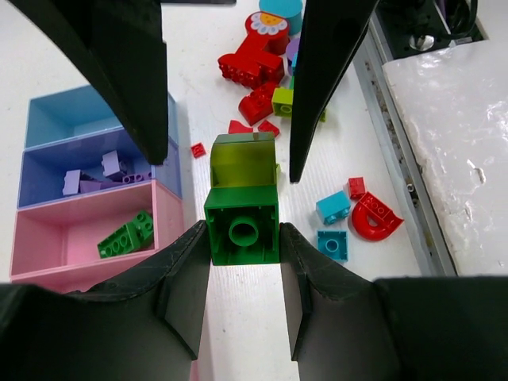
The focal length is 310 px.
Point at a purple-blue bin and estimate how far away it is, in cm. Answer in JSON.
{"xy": [55, 171], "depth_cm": 40.5}
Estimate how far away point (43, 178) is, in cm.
38.1
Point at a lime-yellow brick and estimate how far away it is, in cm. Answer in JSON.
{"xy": [243, 160], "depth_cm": 14.9}
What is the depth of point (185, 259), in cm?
9.8
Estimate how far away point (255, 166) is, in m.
0.148
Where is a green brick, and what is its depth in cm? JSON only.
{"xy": [242, 230], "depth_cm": 14.2}
